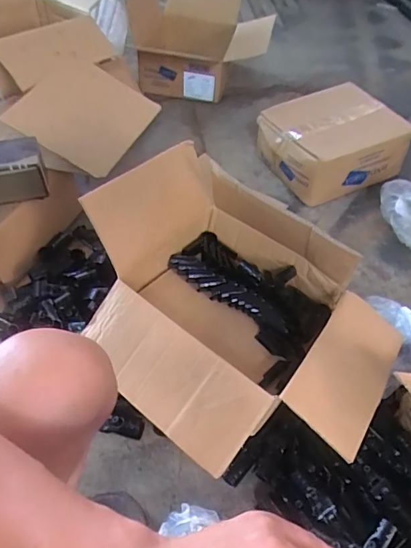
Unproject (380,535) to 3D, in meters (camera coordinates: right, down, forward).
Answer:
(0.249, 0.374, 0.611)

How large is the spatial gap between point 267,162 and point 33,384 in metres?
1.024

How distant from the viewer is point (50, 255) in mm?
983

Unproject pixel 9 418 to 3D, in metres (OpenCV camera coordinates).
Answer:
(-0.150, 0.111, 0.331)

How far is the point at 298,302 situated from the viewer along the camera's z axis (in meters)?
0.841

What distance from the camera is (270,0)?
1.879m

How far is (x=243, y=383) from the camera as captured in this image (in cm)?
61.6

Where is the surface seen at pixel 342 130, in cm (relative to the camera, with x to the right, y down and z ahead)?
(37.2, -39.1, 117.7)

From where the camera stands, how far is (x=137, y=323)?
662mm

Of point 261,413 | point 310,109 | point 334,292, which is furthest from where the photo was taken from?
point 310,109

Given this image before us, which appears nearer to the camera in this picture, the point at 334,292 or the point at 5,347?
the point at 5,347

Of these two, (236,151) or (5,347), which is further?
(236,151)

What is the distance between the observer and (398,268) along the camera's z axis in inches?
40.09

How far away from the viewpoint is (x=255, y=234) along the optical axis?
2.760ft

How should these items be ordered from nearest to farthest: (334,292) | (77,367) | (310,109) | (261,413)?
(77,367)
(261,413)
(334,292)
(310,109)

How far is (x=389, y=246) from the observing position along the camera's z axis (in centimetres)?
106.0

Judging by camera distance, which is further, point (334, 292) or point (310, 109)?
point (310, 109)

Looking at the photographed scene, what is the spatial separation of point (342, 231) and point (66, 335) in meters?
0.891

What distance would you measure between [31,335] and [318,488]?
52.2 centimetres

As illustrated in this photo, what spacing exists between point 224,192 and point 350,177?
505 millimetres

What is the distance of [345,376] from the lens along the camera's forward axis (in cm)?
65.3

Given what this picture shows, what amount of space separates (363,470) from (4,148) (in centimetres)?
94.9

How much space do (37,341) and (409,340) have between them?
2.206 ft
